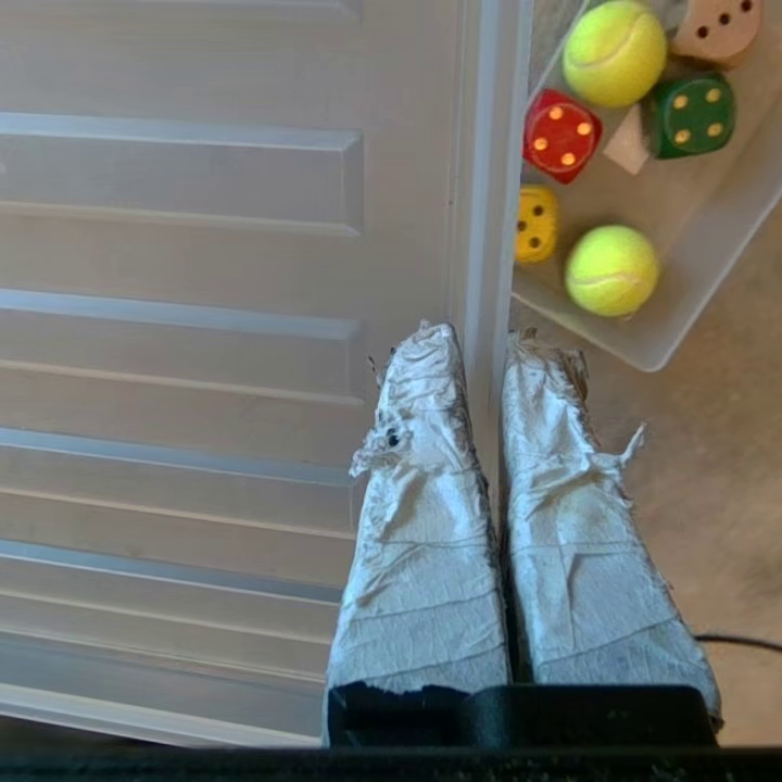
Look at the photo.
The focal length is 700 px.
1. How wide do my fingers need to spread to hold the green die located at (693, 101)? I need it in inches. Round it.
Around 2 in across.
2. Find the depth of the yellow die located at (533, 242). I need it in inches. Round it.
Maybe 19 in.
